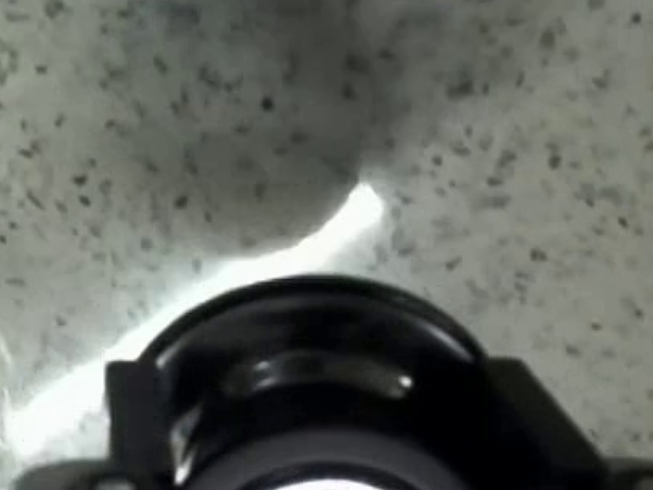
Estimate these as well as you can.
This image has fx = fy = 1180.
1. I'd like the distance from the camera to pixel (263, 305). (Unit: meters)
0.166m.
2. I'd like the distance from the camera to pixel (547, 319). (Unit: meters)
0.264m.
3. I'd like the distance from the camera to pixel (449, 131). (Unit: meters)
0.245m.
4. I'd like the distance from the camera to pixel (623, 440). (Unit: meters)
0.279m.
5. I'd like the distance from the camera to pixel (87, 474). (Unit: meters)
0.129m.
